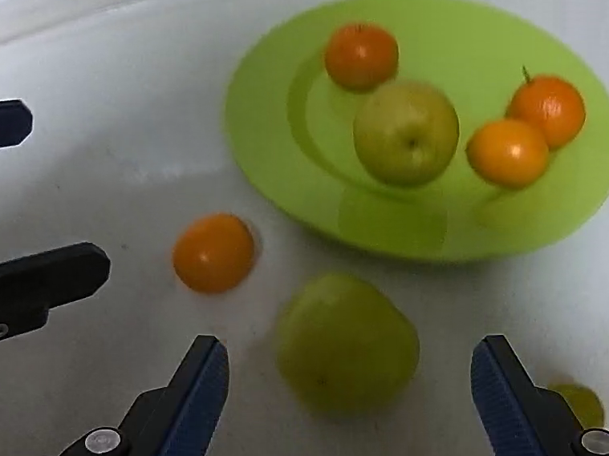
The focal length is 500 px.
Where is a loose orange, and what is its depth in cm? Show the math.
Location: (213, 253)
Opposite edges: (183, 284), (247, 223)
Size in pixels = √((247 - 183)² + (284 - 223)²) = 88 px
True size ≈ 3.7 cm
Depth = focal length · true size / size in pixels = 500 · 3.7 / 88 = 21.0 cm
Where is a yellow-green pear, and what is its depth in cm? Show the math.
Location: (405, 133)
Opposite edges: (406, 79), (406, 187)
Size in pixels = 187 - 79 = 108 px
True size ≈ 4.8 cm
Depth = focal length · true size / size in pixels = 500 · 4.8 / 108 = 22.2 cm
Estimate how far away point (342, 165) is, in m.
0.247
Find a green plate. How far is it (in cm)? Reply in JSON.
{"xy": [576, 189], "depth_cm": 22.1}
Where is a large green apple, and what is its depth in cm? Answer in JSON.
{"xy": [347, 341], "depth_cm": 14.8}
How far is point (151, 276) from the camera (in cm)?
21.2
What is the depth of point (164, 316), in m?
0.200
